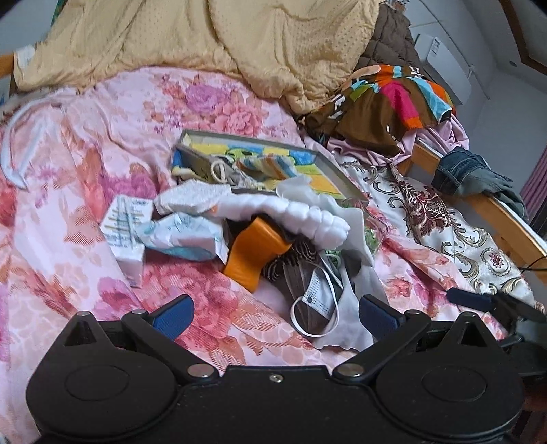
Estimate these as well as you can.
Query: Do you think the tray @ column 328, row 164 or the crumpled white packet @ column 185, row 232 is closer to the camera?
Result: crumpled white packet
